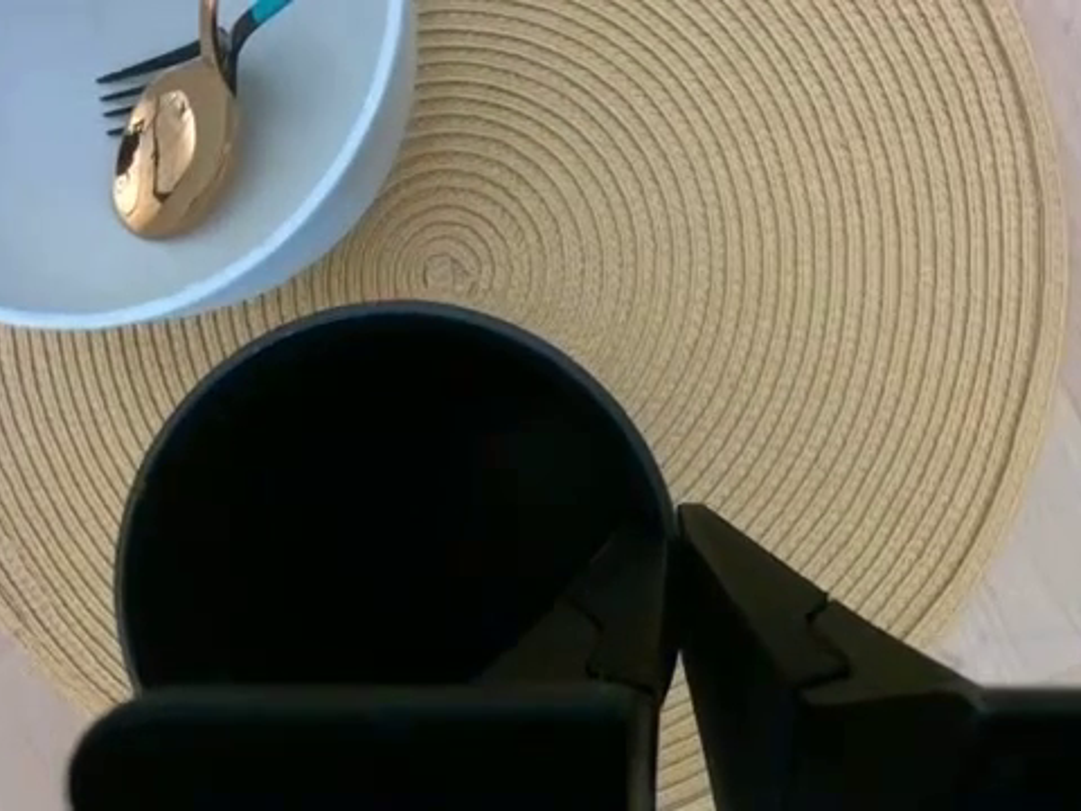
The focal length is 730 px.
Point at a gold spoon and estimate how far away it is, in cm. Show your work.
Pixel: (176, 143)
Edge pixels: (131, 111), (238, 128)
Size in pixels = sqrt((238 - 131)^2 + (128 - 111)^2) = 108 px
Real size ≈ 2.8 cm
Distance = focal length * real size / size in pixels = 730 * 2.8 / 108 = 18.9 cm
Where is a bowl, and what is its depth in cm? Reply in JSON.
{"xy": [1, 237], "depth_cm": 18.7}
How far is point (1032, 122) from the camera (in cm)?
21.0
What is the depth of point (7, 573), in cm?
23.2
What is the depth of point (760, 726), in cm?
6.5
